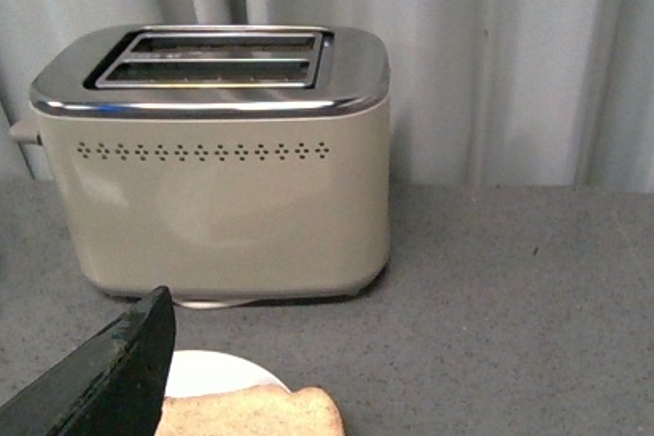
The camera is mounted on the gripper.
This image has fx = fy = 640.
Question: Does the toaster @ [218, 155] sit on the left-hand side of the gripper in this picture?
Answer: yes

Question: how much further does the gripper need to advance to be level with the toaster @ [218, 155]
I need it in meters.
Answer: 0.294

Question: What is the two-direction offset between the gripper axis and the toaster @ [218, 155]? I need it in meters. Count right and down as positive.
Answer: [-0.110, 0.139]

